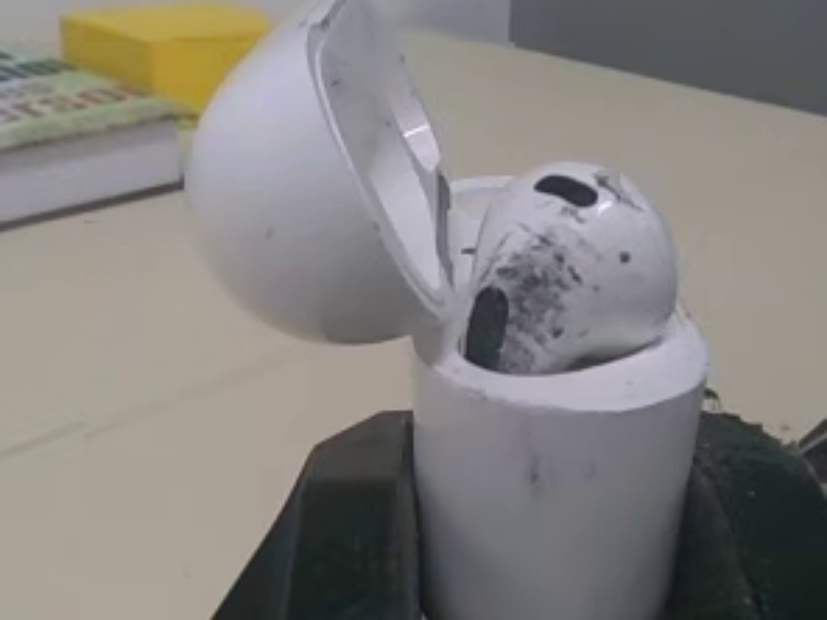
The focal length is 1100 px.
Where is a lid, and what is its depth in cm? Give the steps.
Location: (314, 171)
Endpoints: (278, 30), (356, 341)
Size in pixels = sqrt((356 - 278)^2 + (341 - 30)^2) = 321 px
Actual size ≈ 2.1 cm
Depth = focal length * actual size / size in pixels = 1100 * 2.1 / 321 = 7.2 cm
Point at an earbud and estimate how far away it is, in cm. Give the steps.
Location: (574, 263)
Endpoints: (562, 370), (592, 166)
Size in pixels = sqrt((592 - 562)^2 + (370 - 166)^2) = 206 px
Actual size ≈ 1.4 cm
Depth = focal length * actual size / size in pixels = 1100 * 1.4 / 206 = 7.5 cm
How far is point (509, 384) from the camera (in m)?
0.071
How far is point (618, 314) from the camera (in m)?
0.072
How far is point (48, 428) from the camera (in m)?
0.298
